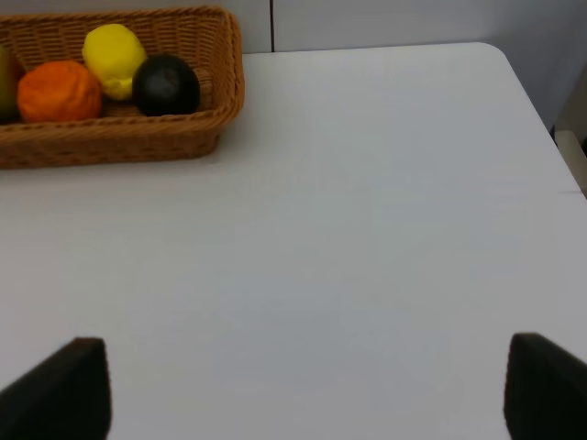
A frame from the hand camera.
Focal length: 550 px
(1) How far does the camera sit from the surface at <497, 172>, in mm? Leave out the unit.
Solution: 518
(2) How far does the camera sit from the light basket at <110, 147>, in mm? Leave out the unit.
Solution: 499
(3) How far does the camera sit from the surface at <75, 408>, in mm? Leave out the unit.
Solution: 103
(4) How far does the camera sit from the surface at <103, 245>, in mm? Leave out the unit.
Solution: 463
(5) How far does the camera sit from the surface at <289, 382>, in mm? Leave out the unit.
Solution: 380
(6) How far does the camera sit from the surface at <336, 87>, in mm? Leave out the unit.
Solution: 610
